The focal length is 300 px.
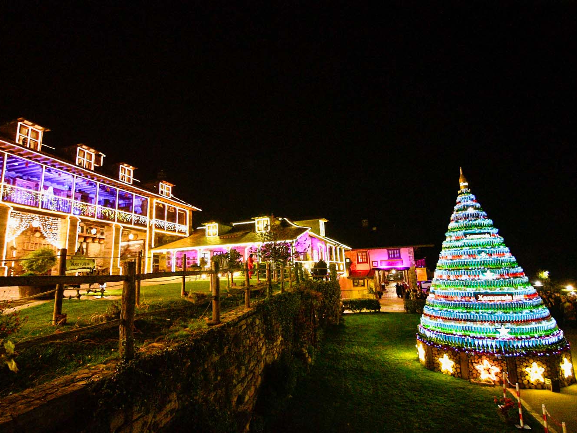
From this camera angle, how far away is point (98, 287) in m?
13.8

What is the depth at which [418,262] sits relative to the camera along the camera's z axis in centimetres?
4158

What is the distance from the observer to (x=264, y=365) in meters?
7.98

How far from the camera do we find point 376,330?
1502cm

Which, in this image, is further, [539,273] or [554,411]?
[539,273]

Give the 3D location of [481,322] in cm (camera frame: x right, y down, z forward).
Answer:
(546, 300, 844)

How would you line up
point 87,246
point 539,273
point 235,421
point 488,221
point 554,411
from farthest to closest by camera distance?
point 539,273
point 87,246
point 488,221
point 554,411
point 235,421

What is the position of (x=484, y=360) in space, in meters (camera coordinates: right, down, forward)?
(5.41, 3.98, 8.24)

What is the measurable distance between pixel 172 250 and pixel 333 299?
46.8ft

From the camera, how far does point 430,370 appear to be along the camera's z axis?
30.0ft

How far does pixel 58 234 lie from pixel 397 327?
20.0 meters

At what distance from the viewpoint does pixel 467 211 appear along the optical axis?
32.5ft

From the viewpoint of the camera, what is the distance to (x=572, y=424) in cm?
604

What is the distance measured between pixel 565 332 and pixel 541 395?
8.52 m

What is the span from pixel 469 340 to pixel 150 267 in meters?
21.2

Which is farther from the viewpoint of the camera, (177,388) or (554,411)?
(554,411)

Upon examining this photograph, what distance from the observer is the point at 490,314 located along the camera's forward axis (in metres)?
8.41

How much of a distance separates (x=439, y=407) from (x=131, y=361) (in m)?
6.94

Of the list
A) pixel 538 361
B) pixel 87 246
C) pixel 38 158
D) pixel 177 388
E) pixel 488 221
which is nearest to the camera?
pixel 177 388

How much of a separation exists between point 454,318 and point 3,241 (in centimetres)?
1992

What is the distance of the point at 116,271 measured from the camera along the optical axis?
19.6 m

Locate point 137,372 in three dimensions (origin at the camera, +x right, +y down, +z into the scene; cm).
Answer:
(-178, 183, 344)
